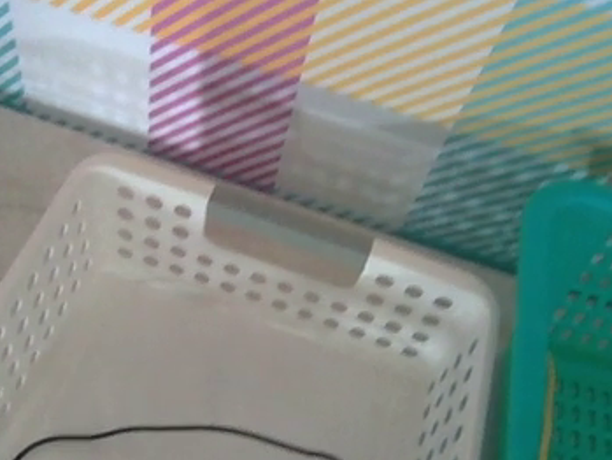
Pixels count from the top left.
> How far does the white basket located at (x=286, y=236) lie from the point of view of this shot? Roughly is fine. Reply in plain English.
About 327mm from the camera.
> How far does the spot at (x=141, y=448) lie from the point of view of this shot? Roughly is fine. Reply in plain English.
About 323mm from the camera.
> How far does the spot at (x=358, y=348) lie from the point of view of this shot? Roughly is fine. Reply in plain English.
About 372mm from the camera.
